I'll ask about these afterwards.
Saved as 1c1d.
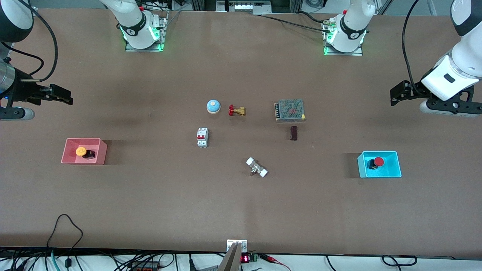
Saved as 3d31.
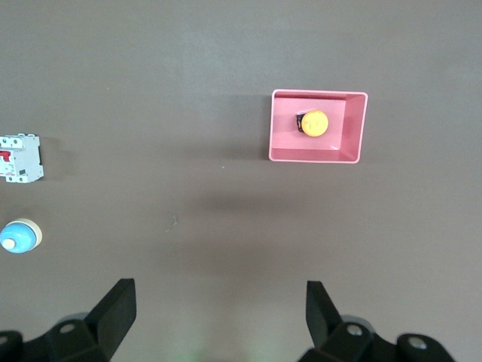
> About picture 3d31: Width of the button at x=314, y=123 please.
My estimate is 0.040 m.
